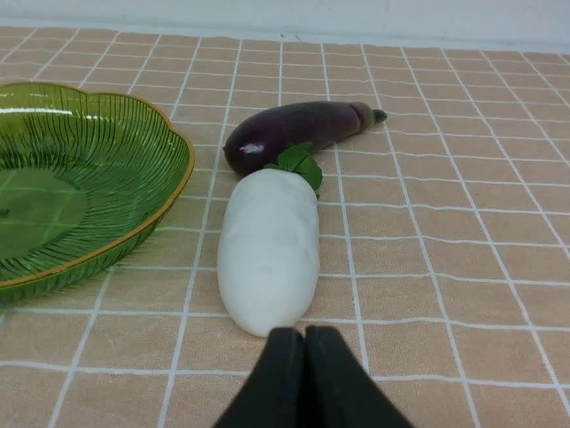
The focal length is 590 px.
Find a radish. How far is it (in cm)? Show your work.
Position in the image: (268, 247)
Edges: (219, 238), (318, 241)
Apparent size = √((318 − 219)² + (241 − 238)²) = 99 px
Physical size ≈ 5.4 cm
Distance = focal length × physical size / apparent size = 590 × 5.4 / 99 = 32.2 cm
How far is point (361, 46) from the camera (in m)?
0.694
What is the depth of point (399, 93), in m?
0.585
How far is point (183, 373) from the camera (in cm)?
29.2
